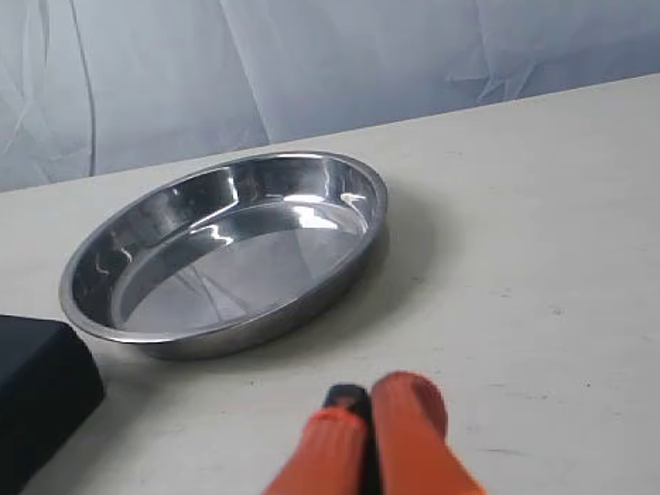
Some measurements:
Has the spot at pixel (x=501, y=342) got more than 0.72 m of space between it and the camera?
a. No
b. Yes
a.
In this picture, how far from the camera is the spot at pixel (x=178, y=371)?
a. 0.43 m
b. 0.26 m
a.
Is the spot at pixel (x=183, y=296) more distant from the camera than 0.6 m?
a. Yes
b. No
b.
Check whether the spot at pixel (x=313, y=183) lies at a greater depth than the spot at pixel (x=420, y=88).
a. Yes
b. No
b.
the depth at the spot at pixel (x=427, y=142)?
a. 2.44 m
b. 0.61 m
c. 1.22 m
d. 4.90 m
b.
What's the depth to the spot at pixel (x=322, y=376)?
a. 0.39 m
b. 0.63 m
a.
